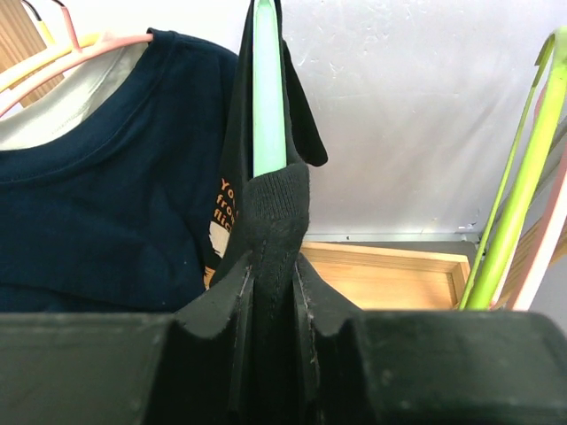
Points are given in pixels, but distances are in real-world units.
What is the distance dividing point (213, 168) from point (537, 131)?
11.50 inches

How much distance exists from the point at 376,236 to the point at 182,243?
1.642 ft

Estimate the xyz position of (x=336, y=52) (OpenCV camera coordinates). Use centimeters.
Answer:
(7.7, -22.1, 46.6)

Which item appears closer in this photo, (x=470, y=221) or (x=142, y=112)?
(x=142, y=112)

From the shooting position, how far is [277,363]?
0.104m

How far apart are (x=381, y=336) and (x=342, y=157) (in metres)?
0.594

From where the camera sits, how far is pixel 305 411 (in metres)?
0.071

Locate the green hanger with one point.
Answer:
(268, 88)

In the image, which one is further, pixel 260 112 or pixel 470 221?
pixel 470 221

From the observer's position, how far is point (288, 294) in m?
0.110

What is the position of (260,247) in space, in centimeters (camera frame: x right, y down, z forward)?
(-0.6, 1.0, 11.3)

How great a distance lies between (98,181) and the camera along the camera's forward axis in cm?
28.9

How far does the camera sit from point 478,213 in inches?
28.44

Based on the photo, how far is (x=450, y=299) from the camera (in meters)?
0.648

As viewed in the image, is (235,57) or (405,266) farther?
(405,266)

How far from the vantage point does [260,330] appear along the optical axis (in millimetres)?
106

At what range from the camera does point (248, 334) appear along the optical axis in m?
0.092

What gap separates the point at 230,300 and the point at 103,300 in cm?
29.4
